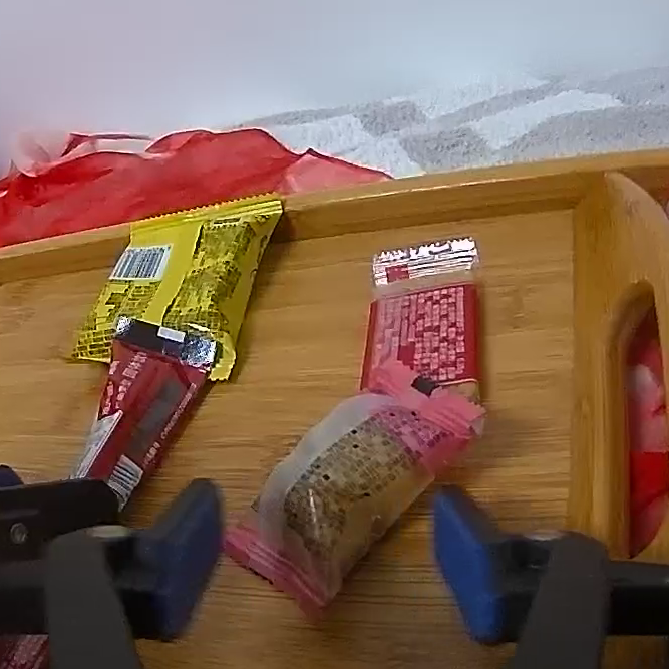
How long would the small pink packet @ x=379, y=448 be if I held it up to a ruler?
approximately 0.065 m
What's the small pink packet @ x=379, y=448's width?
approximately 0.030 m
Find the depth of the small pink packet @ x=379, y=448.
approximately 0.175 m
